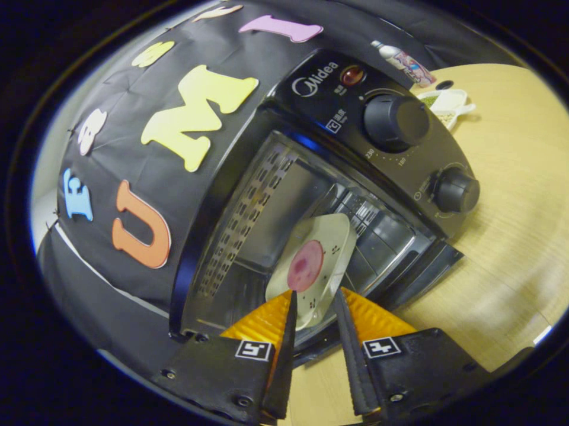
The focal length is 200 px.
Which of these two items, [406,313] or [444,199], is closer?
[444,199]

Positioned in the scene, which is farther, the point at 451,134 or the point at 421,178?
the point at 451,134

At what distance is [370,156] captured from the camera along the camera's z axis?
3.45 inches

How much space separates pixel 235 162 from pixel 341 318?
11.6 centimetres

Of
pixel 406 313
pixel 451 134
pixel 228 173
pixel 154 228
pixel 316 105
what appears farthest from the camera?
pixel 154 228

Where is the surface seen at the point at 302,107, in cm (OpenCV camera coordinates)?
(0.7, -5.7, 7.6)

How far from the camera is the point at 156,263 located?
0.562 meters

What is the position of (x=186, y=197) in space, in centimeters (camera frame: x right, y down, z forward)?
(-28.1, -5.1, 49.2)

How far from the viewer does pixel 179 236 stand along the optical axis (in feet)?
1.749

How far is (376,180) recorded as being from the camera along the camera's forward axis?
0.318 feet

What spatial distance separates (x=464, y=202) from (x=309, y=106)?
0.116 metres

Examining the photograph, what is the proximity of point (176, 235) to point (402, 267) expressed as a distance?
598mm

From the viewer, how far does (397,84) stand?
0.229 ft

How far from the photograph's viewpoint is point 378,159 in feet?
0.290

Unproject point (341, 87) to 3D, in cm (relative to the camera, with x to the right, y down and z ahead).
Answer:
(2.5, -7.2, 7.2)

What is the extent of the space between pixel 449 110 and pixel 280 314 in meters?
0.378

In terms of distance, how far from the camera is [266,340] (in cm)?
7.2

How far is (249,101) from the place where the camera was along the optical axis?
0.414m

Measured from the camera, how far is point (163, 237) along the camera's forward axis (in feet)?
1.755

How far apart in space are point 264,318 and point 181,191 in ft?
1.653

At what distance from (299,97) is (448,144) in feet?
0.342

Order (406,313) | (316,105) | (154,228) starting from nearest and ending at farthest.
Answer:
(316,105), (406,313), (154,228)

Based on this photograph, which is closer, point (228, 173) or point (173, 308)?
point (228, 173)
